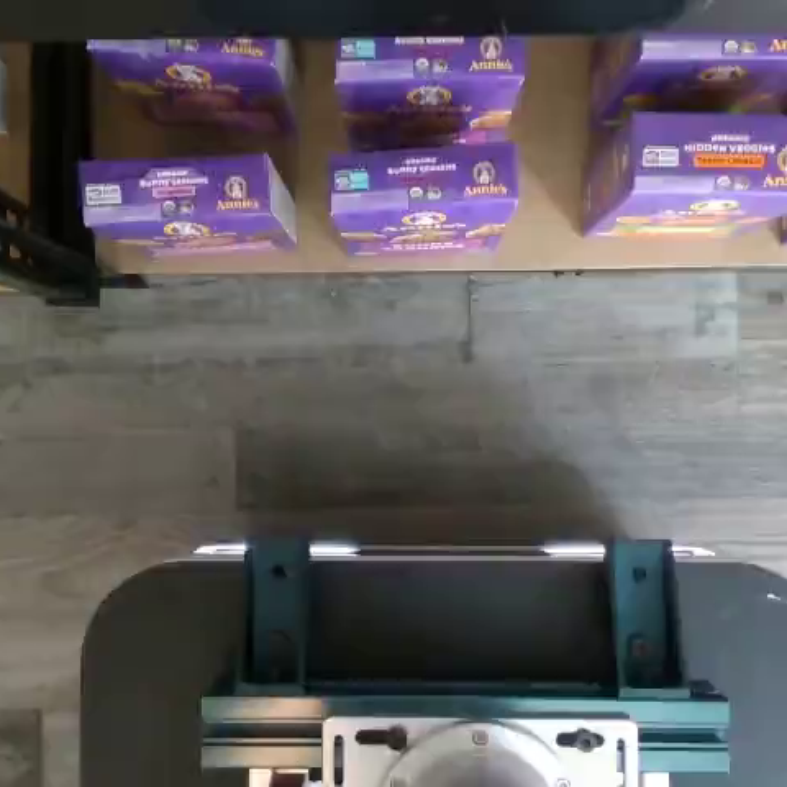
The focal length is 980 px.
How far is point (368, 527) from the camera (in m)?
1.011
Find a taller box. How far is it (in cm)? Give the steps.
Pixel: (412, 90)
Opposite edges: (338, 92), (518, 92)
Apparent size = 518 - 338 = 180 px
True size: about 13.7 cm
Depth = focal length * true size / apparent size = 980 * 13.7 / 180 = 74.6 cm
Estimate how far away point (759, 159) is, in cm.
71.8
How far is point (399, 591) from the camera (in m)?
0.671
